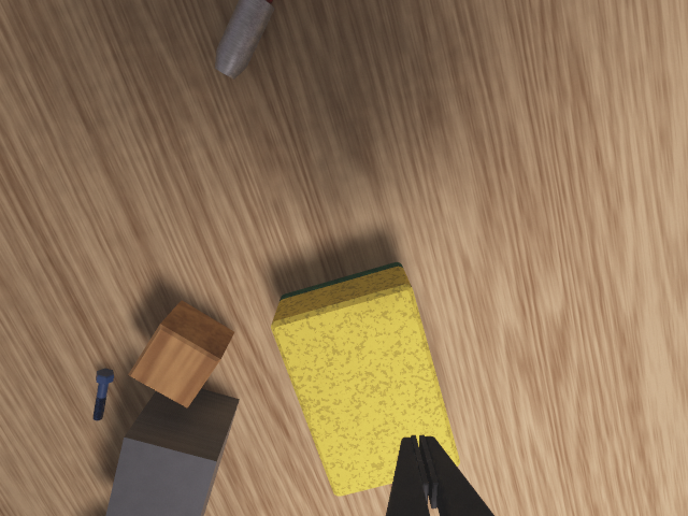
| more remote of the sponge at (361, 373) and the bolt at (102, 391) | The bolt. |
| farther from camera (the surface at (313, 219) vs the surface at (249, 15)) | The surface at (313, 219). |
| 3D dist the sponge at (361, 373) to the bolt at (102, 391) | 13.9 centimetres. |
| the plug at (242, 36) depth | 18.2 centimetres. |
